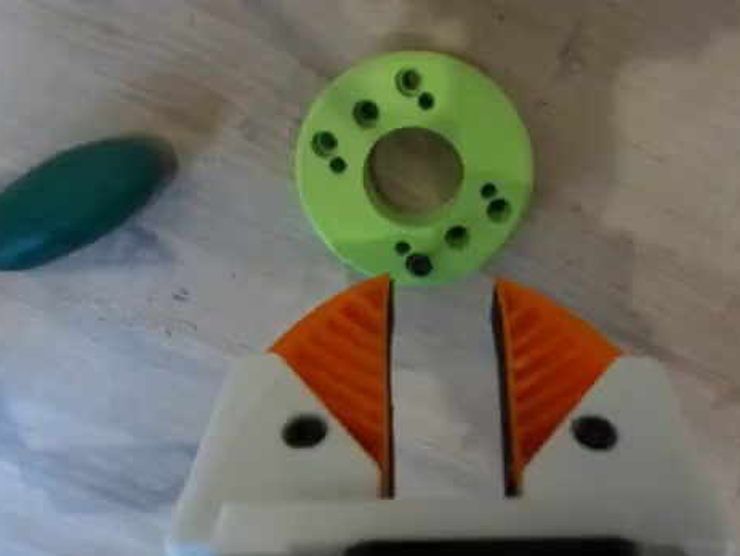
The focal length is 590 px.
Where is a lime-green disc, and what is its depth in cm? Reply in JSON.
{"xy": [414, 165], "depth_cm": 23.2}
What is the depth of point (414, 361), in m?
0.270
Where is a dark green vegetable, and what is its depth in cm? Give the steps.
Location: (71, 202)
Endpoints: (47, 161), (93, 241)
Size in pixels = sqrt((93 - 47)**2 + (241 - 161)**2) = 92 px
Real size ~ 3.3 cm
Depth = focal length * real size / size in pixels = 590 * 3.3 / 92 = 21.2 cm
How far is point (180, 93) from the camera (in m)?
0.225
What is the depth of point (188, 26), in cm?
21.6
